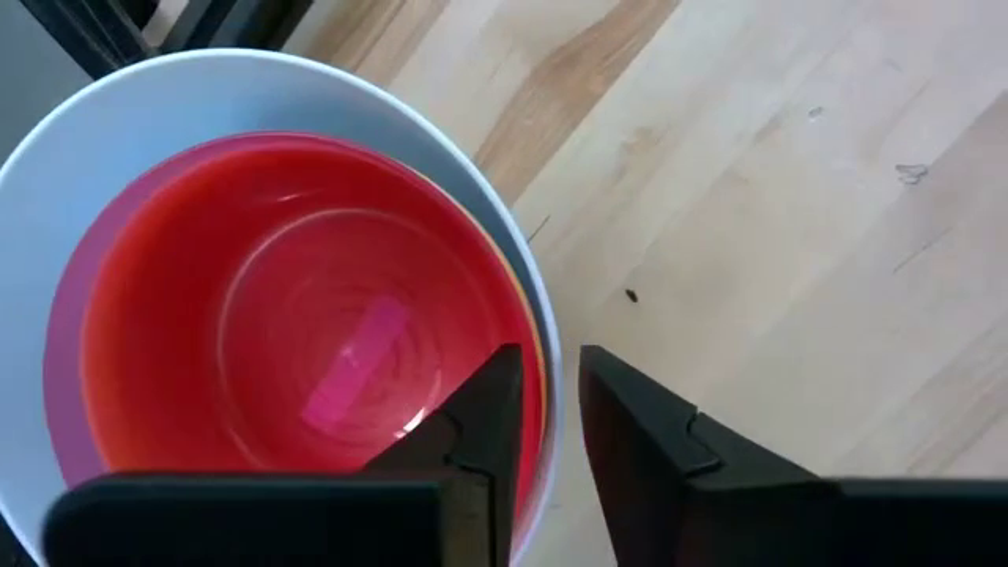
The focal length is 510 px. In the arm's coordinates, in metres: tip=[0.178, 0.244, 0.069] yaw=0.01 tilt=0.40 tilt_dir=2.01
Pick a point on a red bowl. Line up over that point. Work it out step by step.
Red bowl: at (306, 298)
Where the gripper would land: (572, 348)
Offset right in the picture ≈ -0.078 m
Offset up in the picture ≈ 0.018 m
Picture right, in the arm's axes = (cos(yaw), sin(yaw)) = (cos(0.01), sin(0.01)) = (1.000, 0.010)
Picture up, in the arm's axes = (-sin(yaw), cos(yaw)) = (-0.010, 1.000)
Move = offset right × picture right + offset up × picture up = -0.078 × (1.000, 0.010) + 0.018 × (-0.010, 1.000) = (-0.078, 0.017) m
New position = tip + move = (0.178, 0.244) + (-0.078, 0.017) = (0.100, 0.261) m
Length of the move = √((-0.078)² + 0.017²) = 0.080 m
Lined up before the move (within 0.02 m)? 0.080 ≥ 0.02, so no
